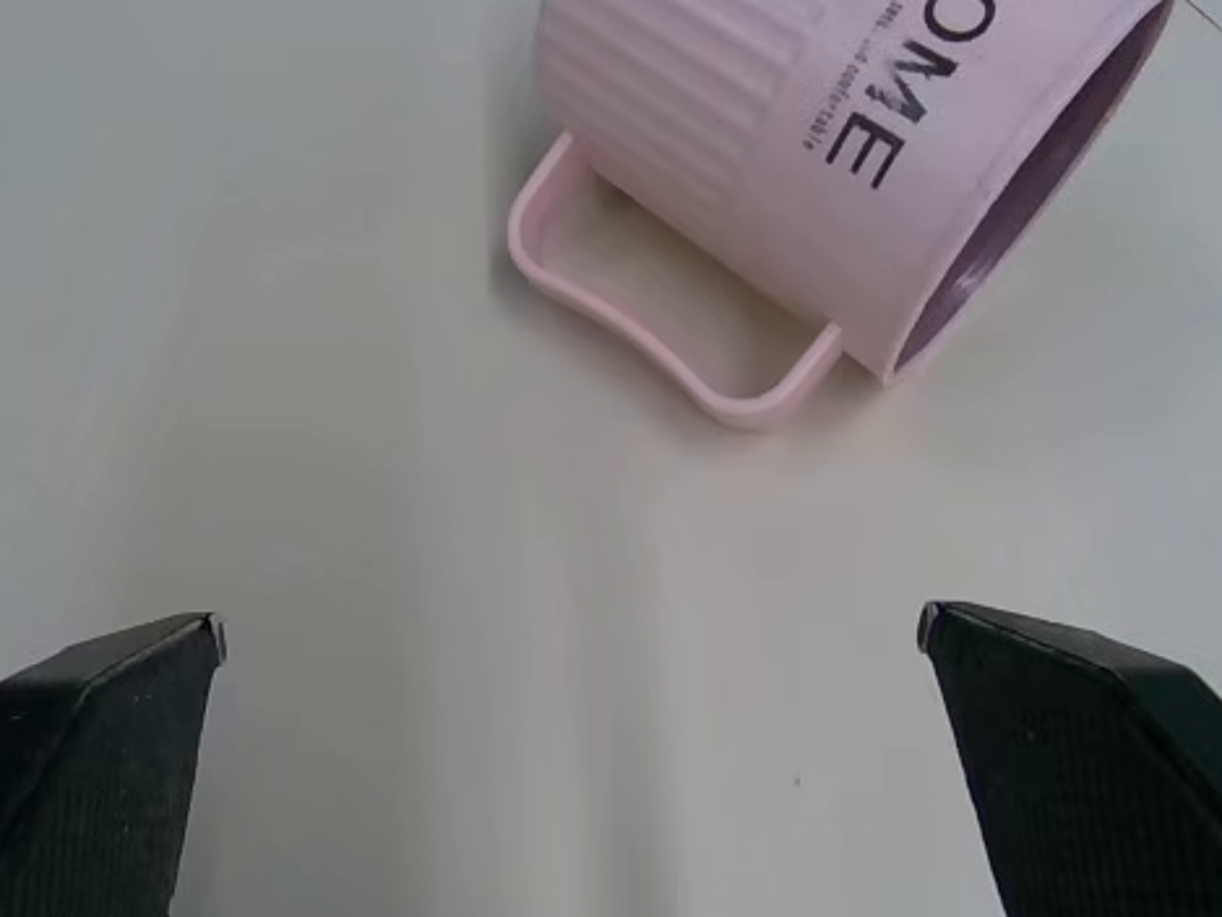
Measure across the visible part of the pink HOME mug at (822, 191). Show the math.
Real size ≈ 11.0 cm
Edge pixels: (525, 191), (1053, 191)
Size in the image = 1053 − 525 = 528 px
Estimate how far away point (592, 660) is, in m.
0.215
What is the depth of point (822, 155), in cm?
18.1
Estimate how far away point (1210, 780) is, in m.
0.065
